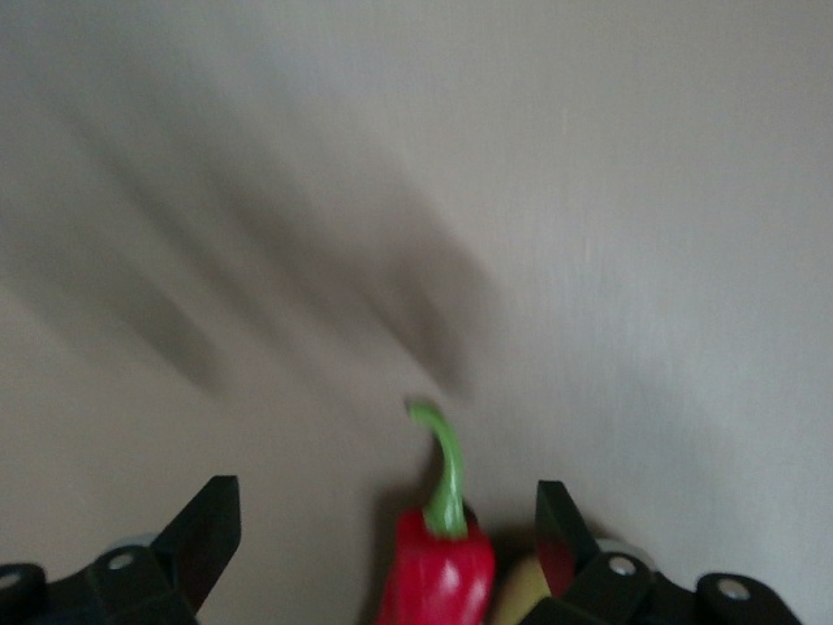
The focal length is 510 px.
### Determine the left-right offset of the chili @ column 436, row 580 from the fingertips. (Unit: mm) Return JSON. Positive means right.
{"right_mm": 16}

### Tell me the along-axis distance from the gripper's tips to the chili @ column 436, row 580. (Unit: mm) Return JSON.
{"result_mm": 24}

